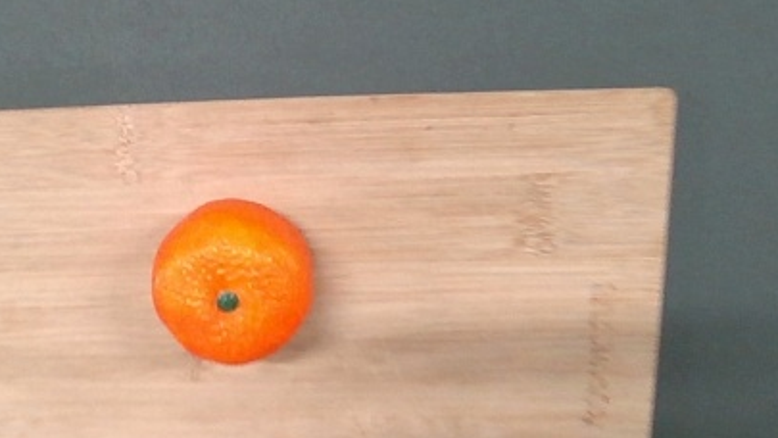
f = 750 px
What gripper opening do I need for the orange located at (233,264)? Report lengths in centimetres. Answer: 6.3 centimetres
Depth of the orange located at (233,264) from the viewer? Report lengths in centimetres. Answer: 28.8 centimetres
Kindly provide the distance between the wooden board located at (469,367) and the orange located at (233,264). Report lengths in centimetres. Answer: 13.0 centimetres
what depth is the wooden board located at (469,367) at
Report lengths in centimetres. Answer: 34.6 centimetres
